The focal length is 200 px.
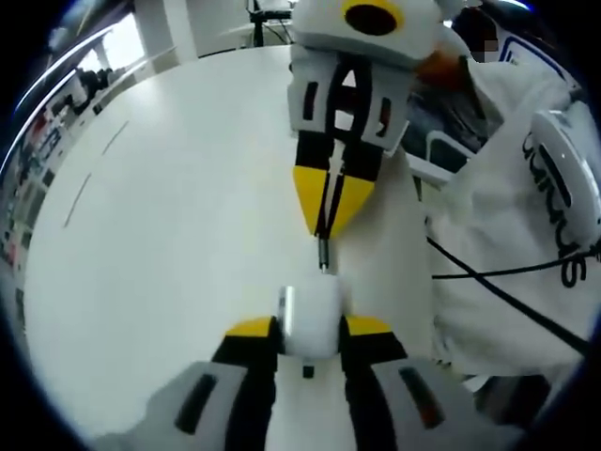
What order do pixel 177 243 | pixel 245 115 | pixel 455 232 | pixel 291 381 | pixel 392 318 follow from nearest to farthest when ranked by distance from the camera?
pixel 291 381 < pixel 392 318 < pixel 177 243 < pixel 245 115 < pixel 455 232

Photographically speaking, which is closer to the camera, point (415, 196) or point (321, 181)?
point (321, 181)

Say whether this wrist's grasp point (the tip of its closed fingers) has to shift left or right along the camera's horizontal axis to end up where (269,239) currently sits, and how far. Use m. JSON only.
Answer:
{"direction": "left", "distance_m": 0.026}

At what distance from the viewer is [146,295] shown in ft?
0.421

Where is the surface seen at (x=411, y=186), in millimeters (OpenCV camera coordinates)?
(110, -40, 181)

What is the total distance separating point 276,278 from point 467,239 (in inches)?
12.39

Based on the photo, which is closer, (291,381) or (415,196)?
(291,381)

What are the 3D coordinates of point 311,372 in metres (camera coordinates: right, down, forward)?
(0.004, 0.084, 0.090)

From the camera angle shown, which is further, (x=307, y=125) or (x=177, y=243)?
(x=177, y=243)

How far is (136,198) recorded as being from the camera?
0.580 feet

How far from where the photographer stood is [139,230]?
157 mm

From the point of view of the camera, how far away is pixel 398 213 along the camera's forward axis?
16.6 cm

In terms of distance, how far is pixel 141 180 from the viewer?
0.190 meters

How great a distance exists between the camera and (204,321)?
12.4 centimetres

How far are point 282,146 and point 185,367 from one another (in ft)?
0.764

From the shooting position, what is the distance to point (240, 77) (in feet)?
1.040

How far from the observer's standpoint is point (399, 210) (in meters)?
0.167

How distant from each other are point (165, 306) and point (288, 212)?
13.6cm

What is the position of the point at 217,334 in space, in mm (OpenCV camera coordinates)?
(-65, 81, 120)

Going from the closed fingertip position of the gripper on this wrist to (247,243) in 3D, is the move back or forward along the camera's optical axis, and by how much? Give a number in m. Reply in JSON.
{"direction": "forward", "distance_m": 0.029}

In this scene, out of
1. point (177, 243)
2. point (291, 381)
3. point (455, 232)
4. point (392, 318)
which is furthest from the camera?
point (455, 232)

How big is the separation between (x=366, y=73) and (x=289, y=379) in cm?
21.7

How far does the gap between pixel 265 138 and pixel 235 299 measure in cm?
17.3

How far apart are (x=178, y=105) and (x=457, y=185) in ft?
1.903

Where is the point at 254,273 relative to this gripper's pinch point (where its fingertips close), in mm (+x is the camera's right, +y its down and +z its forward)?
(-36, -14, 18)

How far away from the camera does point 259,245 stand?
15.2 centimetres

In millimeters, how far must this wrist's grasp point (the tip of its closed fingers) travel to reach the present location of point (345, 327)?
39
